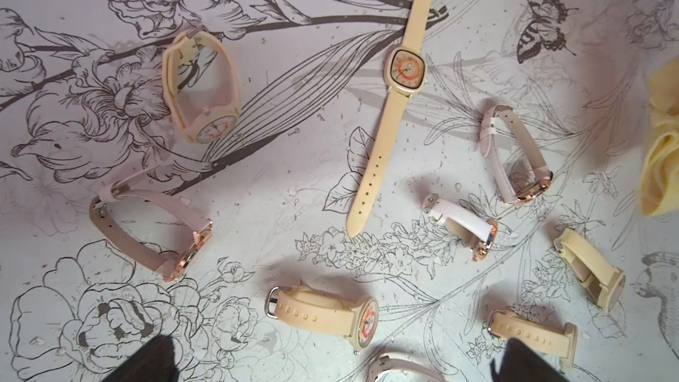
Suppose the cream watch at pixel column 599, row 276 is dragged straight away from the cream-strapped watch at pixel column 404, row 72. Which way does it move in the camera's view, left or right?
right
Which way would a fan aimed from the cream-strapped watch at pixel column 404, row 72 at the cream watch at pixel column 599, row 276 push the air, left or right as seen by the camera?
right
